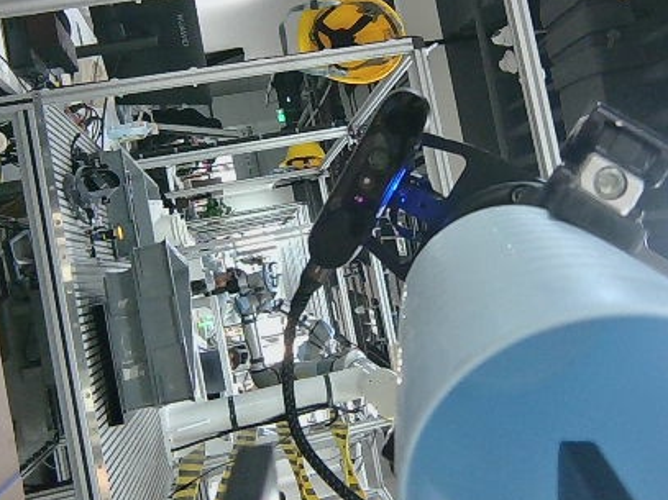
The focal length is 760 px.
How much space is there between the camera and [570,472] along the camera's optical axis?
0.473ft

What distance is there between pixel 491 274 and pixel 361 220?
0.164 meters

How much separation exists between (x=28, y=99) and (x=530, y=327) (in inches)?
71.47

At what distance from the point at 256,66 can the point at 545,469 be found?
5.593 feet

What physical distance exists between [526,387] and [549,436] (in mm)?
12

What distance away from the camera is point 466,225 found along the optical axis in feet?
0.777

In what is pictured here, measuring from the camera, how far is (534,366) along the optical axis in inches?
7.18

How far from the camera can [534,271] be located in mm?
170

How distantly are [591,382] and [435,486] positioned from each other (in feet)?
0.140

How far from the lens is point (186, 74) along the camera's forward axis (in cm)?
179.3

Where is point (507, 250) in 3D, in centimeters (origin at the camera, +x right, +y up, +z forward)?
(4.4, 0.0, 19.1)

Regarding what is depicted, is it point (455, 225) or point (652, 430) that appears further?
point (455, 225)

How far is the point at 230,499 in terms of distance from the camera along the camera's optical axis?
0.442ft

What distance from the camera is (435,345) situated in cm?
16.4

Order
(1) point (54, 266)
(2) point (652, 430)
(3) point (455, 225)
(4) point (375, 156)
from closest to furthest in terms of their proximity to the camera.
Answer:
(2) point (652, 430), (3) point (455, 225), (4) point (375, 156), (1) point (54, 266)

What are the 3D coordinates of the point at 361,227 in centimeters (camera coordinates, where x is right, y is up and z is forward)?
(1.2, 1.0, 33.9)

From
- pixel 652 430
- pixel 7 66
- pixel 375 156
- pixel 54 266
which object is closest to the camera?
pixel 652 430

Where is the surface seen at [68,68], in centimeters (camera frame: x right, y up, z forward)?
(-70.8, 48.6, 203.0)

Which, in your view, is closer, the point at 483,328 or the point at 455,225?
the point at 483,328

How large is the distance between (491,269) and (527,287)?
2.0 centimetres

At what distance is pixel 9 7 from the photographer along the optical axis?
116.4cm

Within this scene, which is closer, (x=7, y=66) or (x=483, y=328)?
(x=483, y=328)

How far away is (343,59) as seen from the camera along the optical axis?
181.5cm
